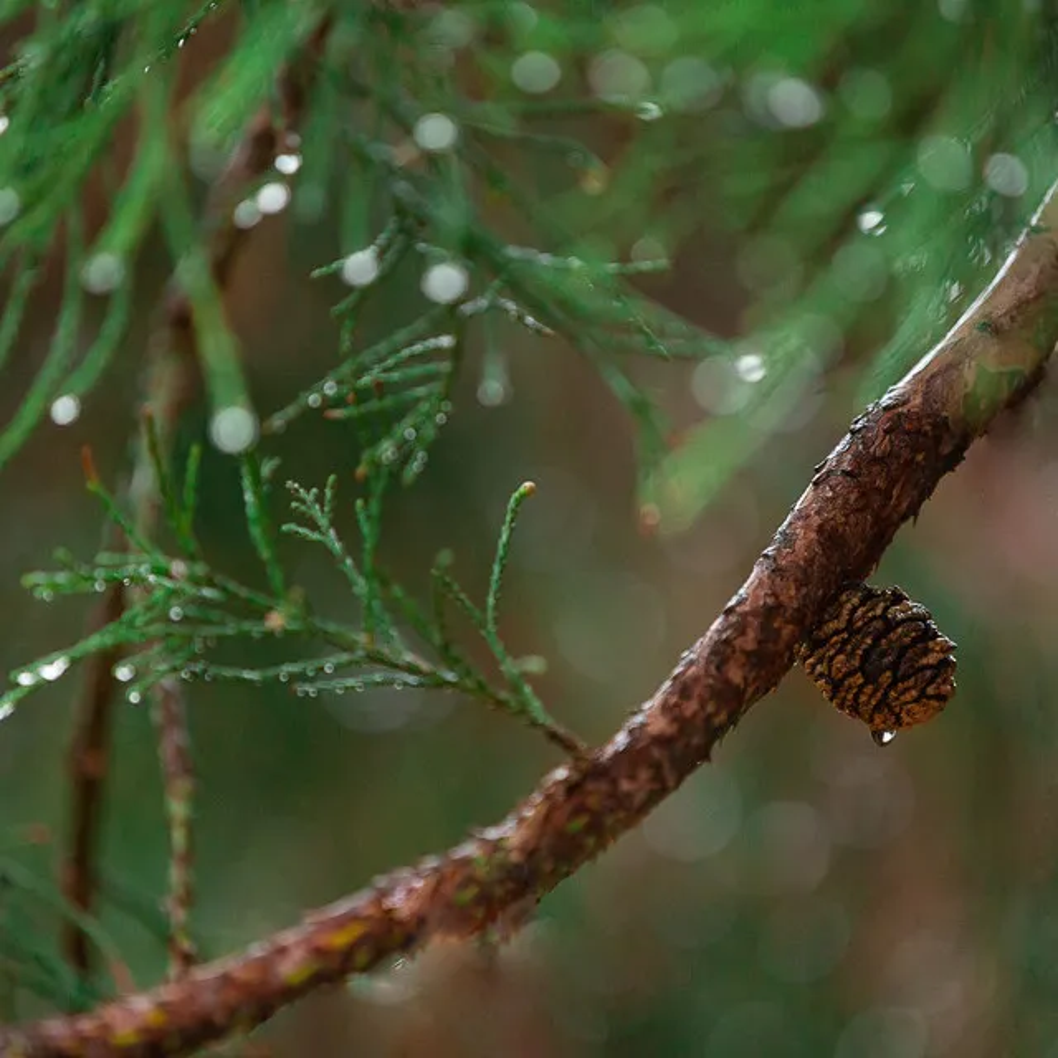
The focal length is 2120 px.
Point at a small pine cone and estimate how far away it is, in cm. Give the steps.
Pixel: (880, 660)
Edge pixels: (824, 617), (943, 708)
Size in the image = sqrt((943 - 824)^2 + (708 - 617)^2) = 150 px
Actual size: about 1.9 cm
Depth = focal length * actual size / size in the image = 2120 * 1.9 / 150 = 26.9 cm
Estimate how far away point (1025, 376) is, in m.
0.269
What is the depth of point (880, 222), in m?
0.311
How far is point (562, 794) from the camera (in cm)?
25.9
